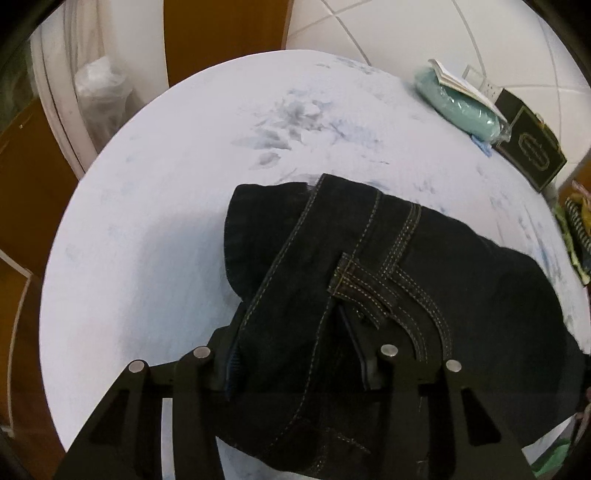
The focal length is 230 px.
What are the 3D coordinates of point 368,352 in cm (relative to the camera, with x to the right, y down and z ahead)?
(2.8, 3.8, 7.4)

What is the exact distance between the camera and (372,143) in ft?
0.777

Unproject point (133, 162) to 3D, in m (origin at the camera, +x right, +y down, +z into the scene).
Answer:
(-0.159, -0.087, 0.173)

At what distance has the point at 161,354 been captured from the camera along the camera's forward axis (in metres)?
0.109

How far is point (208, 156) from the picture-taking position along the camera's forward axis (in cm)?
18.5

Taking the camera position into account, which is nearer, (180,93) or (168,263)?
(168,263)

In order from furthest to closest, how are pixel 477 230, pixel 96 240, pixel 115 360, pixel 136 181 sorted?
pixel 477 230, pixel 136 181, pixel 96 240, pixel 115 360

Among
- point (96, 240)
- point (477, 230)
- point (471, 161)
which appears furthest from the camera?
point (471, 161)

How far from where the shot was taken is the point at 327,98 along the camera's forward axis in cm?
28.2

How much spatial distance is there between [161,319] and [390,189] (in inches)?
8.69

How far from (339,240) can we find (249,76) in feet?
1.155

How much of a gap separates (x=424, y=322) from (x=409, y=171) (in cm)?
18.6

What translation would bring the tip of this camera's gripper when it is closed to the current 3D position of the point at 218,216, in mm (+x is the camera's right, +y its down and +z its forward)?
(-54, -59, 27)

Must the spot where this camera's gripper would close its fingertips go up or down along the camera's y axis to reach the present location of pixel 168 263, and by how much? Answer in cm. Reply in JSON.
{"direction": "up", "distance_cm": 2.6}

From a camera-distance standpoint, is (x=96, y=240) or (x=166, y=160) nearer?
(x=96, y=240)

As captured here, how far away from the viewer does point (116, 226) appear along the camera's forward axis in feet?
0.462

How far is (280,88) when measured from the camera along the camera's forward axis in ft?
0.914

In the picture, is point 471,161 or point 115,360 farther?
point 471,161

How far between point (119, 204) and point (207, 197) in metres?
0.083

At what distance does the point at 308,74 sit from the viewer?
0.335 metres

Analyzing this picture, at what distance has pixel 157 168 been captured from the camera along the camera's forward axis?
0.566 ft

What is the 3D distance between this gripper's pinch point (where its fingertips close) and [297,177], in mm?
111

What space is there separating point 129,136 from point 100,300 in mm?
195

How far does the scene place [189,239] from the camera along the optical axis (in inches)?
5.74

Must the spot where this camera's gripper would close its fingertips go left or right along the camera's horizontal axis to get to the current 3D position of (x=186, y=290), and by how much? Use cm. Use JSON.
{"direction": "left", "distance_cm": 6.6}

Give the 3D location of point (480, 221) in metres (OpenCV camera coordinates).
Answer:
(0.240, -0.036, 0.215)

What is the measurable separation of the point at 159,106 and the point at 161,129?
7.1 centimetres
